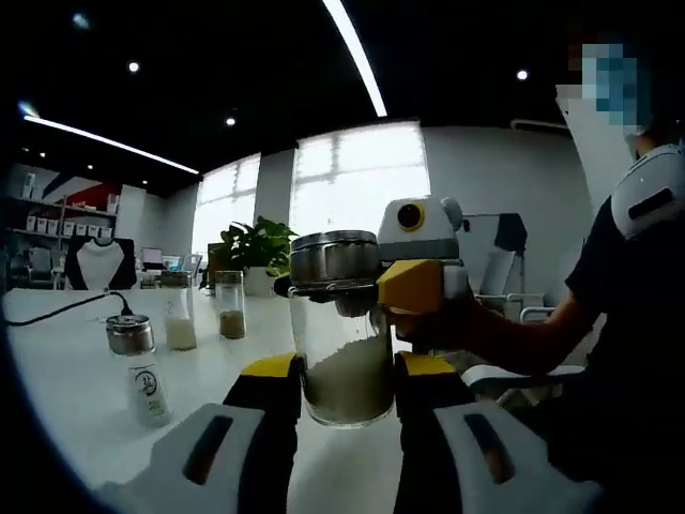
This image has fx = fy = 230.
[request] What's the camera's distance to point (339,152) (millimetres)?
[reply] roughly 2641 mm
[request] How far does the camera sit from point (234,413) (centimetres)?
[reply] roughly 5.3 cm
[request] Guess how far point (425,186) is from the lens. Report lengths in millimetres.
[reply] roughly 2279 mm
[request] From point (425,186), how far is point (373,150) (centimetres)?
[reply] roughly 78.3 cm
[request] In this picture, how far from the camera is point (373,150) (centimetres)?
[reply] roughly 250.0 cm
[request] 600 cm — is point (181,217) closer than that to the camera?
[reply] yes
